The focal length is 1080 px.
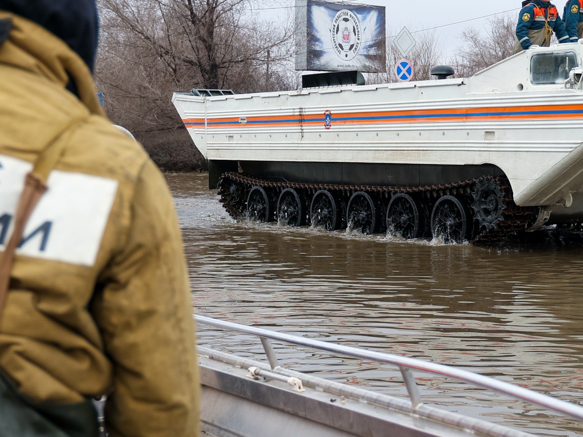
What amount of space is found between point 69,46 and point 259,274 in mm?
10062

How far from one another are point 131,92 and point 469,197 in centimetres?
3013

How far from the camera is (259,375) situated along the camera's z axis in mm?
4473

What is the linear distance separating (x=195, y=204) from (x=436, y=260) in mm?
12468

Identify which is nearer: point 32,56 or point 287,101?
point 32,56

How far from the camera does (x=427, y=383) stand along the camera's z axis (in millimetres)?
6814

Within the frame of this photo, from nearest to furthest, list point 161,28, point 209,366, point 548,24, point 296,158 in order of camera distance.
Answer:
1. point 209,366
2. point 548,24
3. point 296,158
4. point 161,28

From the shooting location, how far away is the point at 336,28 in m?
23.0

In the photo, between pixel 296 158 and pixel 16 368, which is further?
pixel 296 158

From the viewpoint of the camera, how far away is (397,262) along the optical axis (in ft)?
42.7

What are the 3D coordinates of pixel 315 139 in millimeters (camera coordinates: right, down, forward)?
(406, -1299, 17770)

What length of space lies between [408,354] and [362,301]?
8.10 feet

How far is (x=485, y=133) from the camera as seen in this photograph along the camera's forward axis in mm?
14215

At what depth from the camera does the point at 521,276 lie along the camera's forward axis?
11.5 m

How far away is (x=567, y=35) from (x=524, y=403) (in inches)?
345

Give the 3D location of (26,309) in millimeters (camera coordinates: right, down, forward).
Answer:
(-409, 140, 1672)

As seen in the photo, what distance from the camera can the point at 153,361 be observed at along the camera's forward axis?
1745 millimetres

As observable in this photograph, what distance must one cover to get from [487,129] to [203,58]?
99.8ft

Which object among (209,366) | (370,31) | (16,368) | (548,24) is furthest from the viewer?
(370,31)

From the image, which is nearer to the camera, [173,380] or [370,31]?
[173,380]

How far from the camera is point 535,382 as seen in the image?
659 centimetres

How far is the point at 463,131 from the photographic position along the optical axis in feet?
48.0

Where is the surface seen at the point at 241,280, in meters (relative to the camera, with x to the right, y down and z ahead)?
(-0.53, 0.66, 11.54)
